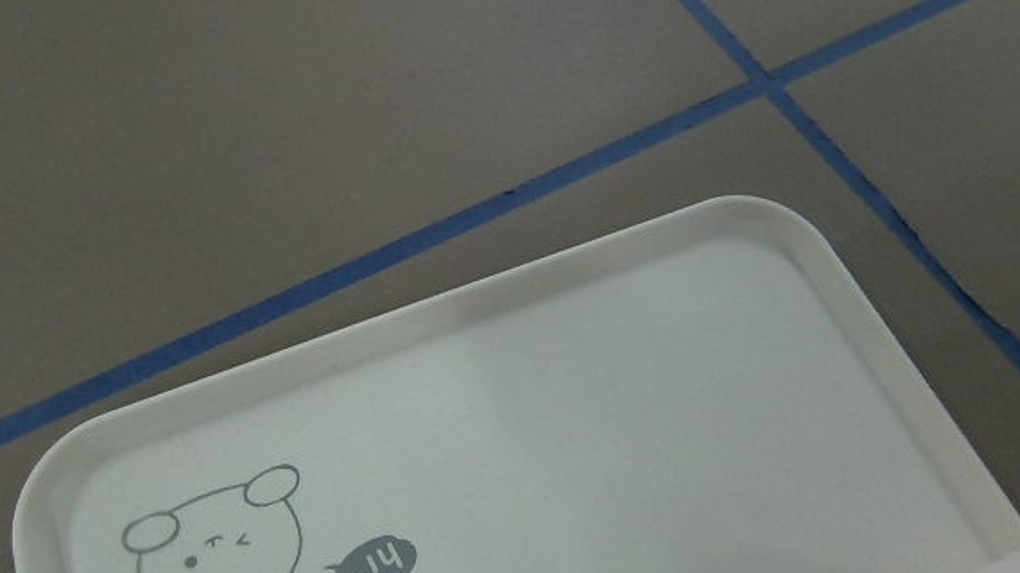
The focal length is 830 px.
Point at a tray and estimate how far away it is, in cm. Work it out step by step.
Pixel: (653, 444)
Edges: (72, 432), (958, 432)
Span in pixels = 958 - 72 = 886 px
Physical span ≈ 31.2 cm
Distance = focal length · physical span / span in pixels = 830 · 31.2 / 886 = 29.2 cm
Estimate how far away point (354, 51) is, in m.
0.387
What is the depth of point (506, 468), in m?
0.292
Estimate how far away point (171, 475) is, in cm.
28.7
